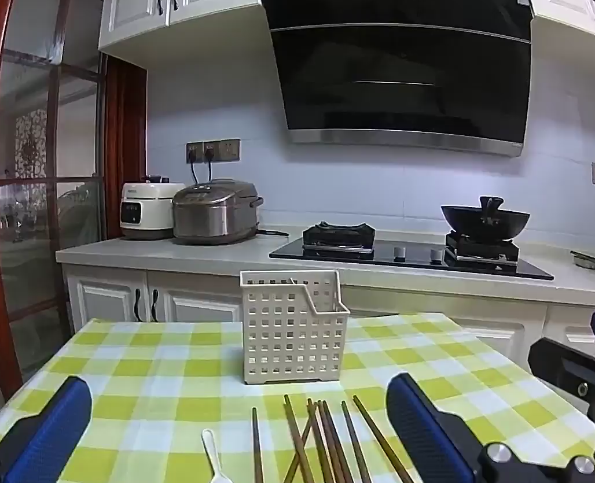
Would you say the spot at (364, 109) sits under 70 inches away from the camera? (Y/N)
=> Y
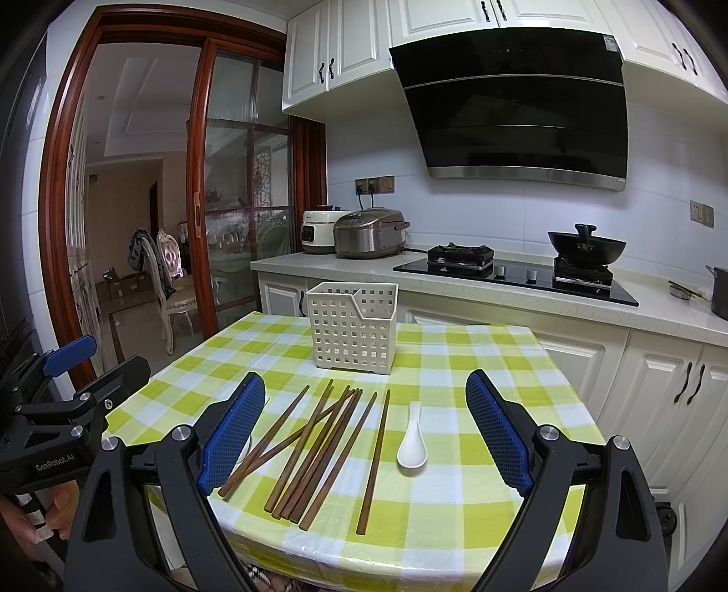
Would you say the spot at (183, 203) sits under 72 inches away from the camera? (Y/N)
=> N
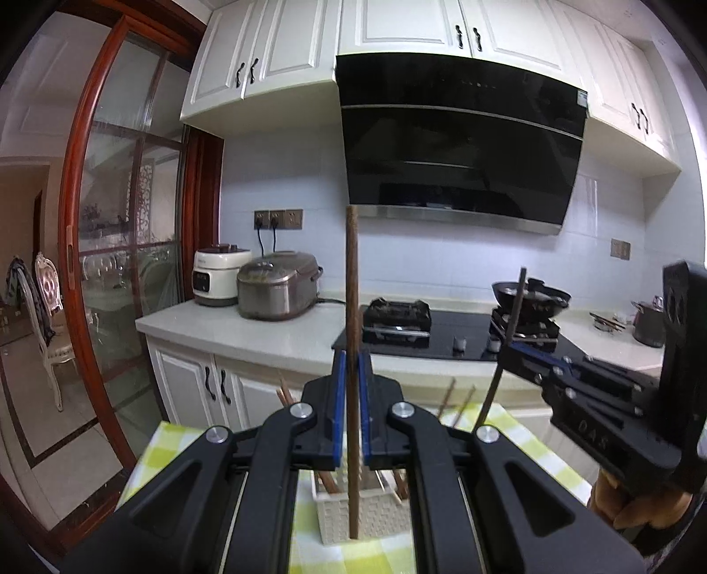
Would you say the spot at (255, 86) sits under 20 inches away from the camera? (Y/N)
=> N
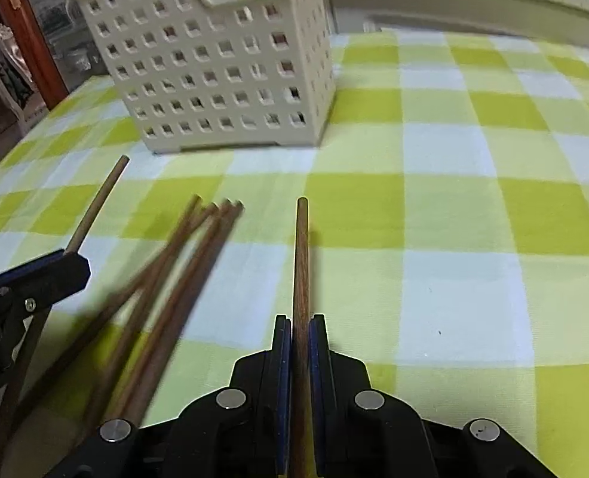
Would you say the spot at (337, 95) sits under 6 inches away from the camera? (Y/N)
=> N
